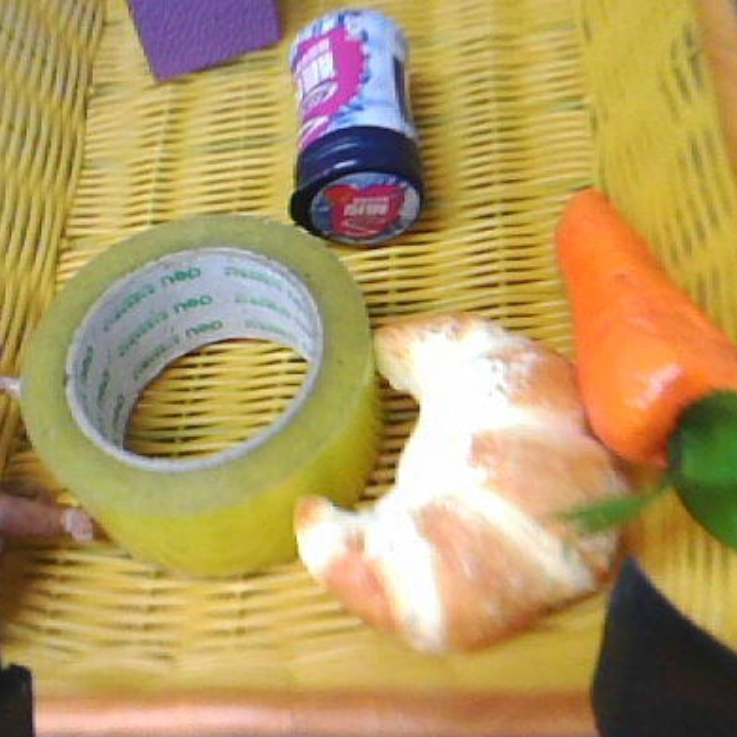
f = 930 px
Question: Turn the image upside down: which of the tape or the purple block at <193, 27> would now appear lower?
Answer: The purple block.

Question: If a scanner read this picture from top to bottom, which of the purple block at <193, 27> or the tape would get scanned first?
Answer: The purple block.

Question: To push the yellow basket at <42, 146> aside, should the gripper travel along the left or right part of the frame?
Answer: Left.

